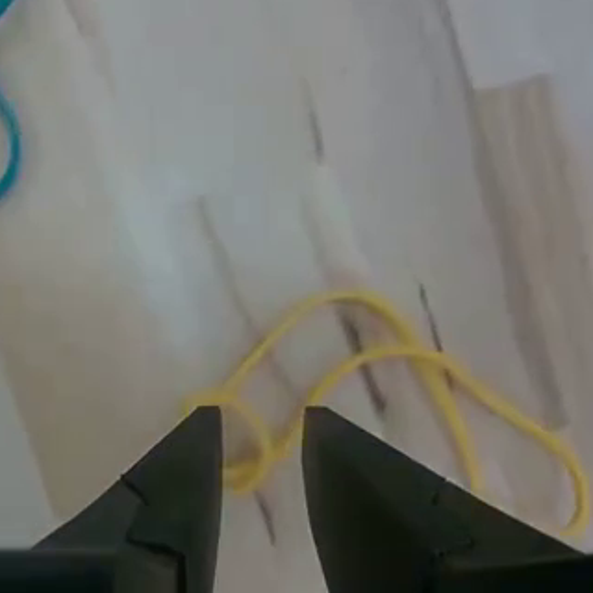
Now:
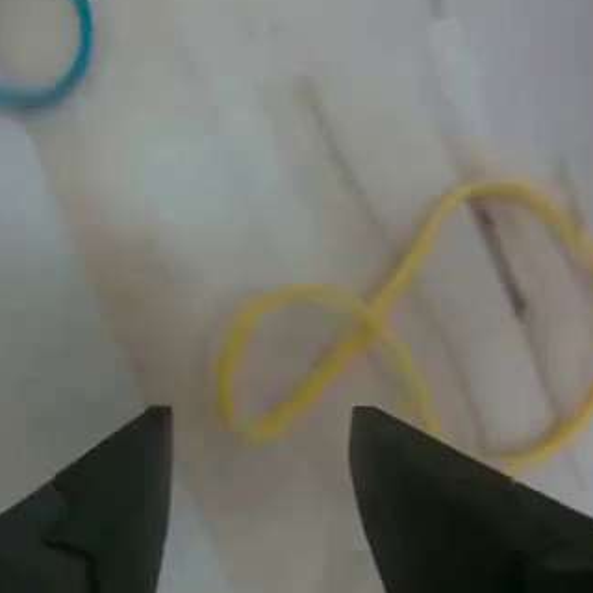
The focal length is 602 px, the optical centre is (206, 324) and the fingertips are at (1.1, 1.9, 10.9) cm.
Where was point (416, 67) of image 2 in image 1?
[296, 195]
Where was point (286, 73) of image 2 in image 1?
[184, 193]
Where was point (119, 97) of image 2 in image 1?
[39, 207]
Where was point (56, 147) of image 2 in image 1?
out of view
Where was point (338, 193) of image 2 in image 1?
[220, 295]
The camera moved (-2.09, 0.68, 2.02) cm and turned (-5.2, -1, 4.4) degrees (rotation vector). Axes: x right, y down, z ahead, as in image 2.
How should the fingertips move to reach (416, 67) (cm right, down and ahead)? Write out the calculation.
In image 1: (296, 195)
Lens distortion: small
With the camera's turn undone = (296, 195) rotated by (5.2, 1, -4.4) degrees = (297, 129)
Parallax in x = 297 - 416 = -119 px
Pixels from centre = 297 - 206 = 91 px
Depth = (focal length × move right - pixels from centre × move ahead) / parallax = (602 × (-2.09) - 91 × 2.02) / (-119) = (-1258.18 - 183.82) / (-119) = -1442 / (-119) = 12.1 cm
Right of the camera = (x - centre x) × depth / focal length = (416 - 206) × 12.1 / 602 = 4.2 cm
Down from the camera = (y - centre y) × depth / focal length = (67 - 324) × 12.1 / 602 = -5.2 cm
From the fingertips = (right, down, depth) - fingertips = (4.2, -5.2, 12.1) - (1.1, 1.9, 10.9) = (3.1, -7.1, 1.2) cm
Would the fingertips close on that exact spot? no
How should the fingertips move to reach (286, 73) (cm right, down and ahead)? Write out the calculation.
In image 1: (184, 193)
Lens distortion: small
With the camera's turn undone = (184, 193) rotated by (5.2, 1, -4.4) degrees = (182, 136)
Parallax in x = 182 - 286 = -104 px
Pixels from centre = 182 - 206 = -24 px
Depth = (focal length × move right - pixels from centre × move ahead) / parallax = (602 × (-2.09) - (-24) × 2.02) / (-104) = (-1258.18 - (-48.48)) / (-104) = -1209.7 / (-104) = 11.6 cm
Right of the camera = (x - centre x) × depth / focal length = (286 - 206) × 11.6 / 602 = 1.5 cm
Down from the camera = (y - centre y) × depth / focal length = (73 - 324) × 11.6 / 602 = -4.8 cm
From the fingertips = (right, down, depth) - fingertips = (1.5, -4.8, 11.6) - (1.1, 1.9, 10.9) = (0.4, -6.7, 0.7) cm
Would the fingertips close on that exact spot? no
